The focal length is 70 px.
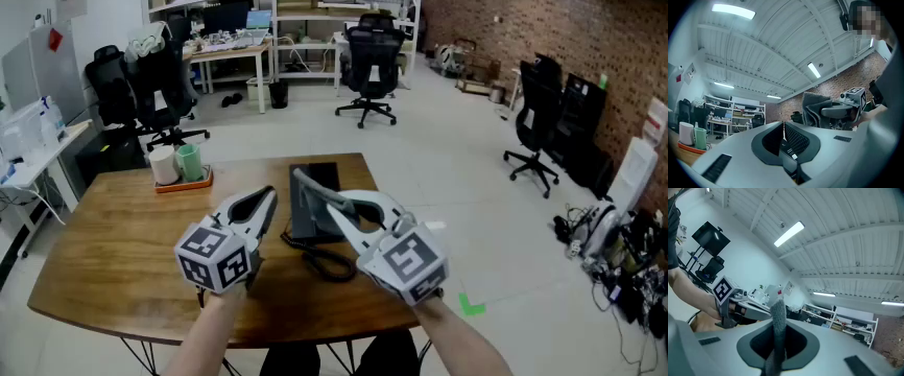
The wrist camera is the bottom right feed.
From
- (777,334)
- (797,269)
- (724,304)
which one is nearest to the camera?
(777,334)

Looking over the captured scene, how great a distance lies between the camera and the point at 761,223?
1861 millimetres

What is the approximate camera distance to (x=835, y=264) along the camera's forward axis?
2.061 metres

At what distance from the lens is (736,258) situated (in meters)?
1.981

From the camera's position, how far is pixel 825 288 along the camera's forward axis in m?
3.403

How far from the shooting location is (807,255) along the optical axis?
228.8cm

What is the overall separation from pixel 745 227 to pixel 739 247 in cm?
94.8

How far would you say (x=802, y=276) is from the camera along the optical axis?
3.541 m

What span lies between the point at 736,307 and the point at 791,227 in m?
1.862

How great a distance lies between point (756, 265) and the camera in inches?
96.11

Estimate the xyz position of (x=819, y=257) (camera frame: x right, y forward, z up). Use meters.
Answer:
(1.185, 2.234, 0.851)

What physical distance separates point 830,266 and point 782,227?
2.050 m

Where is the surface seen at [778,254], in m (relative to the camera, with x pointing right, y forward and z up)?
(-0.337, 2.957, 1.265)

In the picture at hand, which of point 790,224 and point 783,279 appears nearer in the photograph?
point 790,224

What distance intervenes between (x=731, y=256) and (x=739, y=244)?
56.8cm

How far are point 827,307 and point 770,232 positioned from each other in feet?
16.752

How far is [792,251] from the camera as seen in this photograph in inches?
94.21

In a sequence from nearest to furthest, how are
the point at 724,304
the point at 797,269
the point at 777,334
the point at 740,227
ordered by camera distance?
the point at 777,334, the point at 724,304, the point at 740,227, the point at 797,269

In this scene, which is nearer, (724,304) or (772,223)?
(724,304)

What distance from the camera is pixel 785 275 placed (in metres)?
3.214

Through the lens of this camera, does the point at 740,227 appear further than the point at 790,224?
Yes

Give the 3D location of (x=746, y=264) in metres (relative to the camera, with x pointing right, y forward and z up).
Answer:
(-1.433, 2.196, 0.660)

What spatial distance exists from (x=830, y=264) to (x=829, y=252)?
50.5 cm
